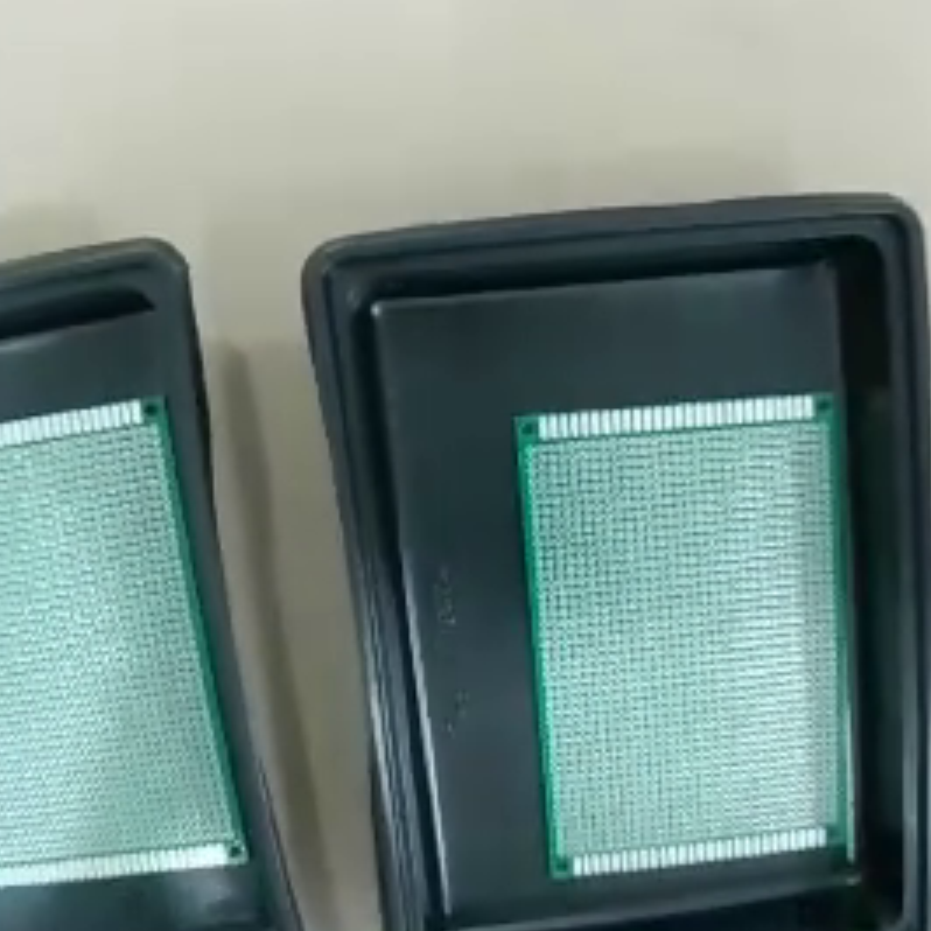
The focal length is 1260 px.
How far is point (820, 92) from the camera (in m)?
0.285
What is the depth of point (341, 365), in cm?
26.6
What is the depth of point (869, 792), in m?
0.315
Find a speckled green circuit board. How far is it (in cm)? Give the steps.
Position in the image: (684, 642)
Opposite edges: (673, 403), (708, 861)
Apparent size = √((708 - 673)² + (861 - 403)²) = 459 px
Physical size ≈ 12.0 cm
Distance = focal length × physical size / apparent size = 1260 × 12.0 / 459 = 32.9 cm
